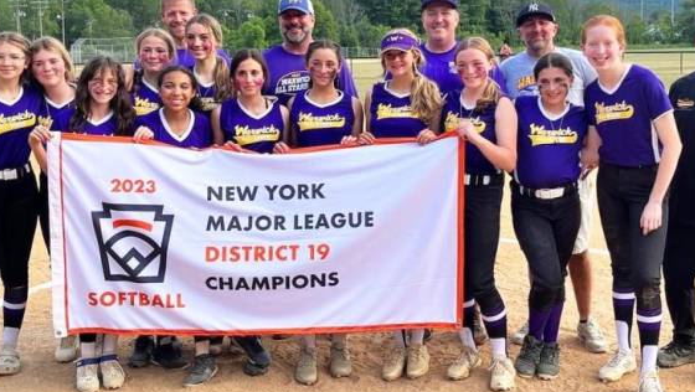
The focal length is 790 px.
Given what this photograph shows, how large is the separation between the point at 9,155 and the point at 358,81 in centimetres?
3083

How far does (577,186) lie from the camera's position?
5035mm

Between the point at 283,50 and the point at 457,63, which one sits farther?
the point at 283,50

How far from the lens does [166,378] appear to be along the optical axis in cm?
523

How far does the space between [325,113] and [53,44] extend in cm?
184

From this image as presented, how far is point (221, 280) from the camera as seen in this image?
5.07 meters

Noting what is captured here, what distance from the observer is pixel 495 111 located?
15.7 ft

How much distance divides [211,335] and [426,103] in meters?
2.04

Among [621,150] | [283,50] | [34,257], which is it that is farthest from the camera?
[34,257]

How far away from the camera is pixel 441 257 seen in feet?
16.6

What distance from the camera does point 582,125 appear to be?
483cm

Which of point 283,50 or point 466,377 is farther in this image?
point 283,50

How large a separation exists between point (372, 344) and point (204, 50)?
8.11 ft

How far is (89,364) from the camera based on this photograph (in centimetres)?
512

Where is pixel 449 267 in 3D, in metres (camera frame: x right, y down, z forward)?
(0.66, 0.46, 5.08)

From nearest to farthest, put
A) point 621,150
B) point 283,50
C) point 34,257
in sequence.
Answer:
1. point 621,150
2. point 283,50
3. point 34,257

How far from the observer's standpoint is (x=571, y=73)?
15.6 feet

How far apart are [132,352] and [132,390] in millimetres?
713

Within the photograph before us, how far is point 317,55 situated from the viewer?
201 inches

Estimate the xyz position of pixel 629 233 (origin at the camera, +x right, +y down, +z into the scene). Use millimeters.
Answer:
(1745, 234, 4837)

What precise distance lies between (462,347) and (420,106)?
1.71m

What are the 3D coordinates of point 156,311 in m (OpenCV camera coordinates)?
(-1.22, 0.75, 5.10)
